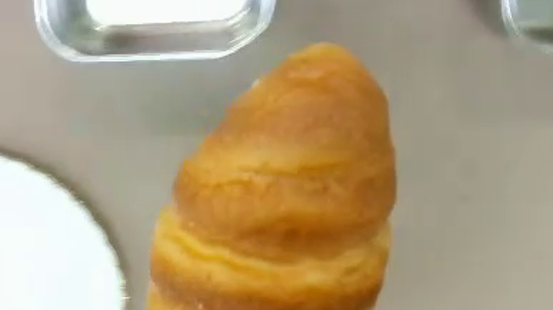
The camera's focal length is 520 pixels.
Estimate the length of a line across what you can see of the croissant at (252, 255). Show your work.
True size ≈ 5.3 cm
Edges: (155, 232), (380, 287)
Size in the image = √((380 - 155)² + (287 - 232)²) = 232 px
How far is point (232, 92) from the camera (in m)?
0.34
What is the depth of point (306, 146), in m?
0.10
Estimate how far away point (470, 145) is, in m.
0.34
